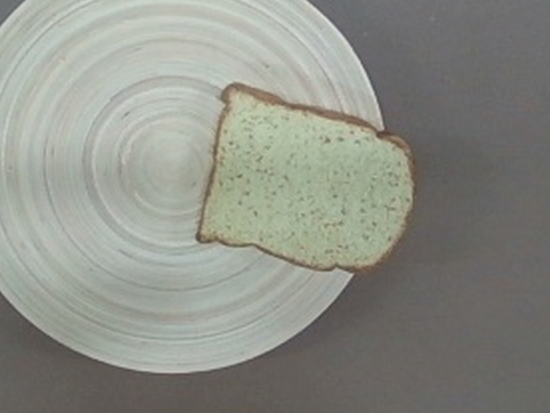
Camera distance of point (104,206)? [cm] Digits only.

56.2

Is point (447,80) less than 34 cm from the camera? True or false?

False

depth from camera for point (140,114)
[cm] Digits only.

54.7

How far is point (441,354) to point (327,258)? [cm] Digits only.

14.9

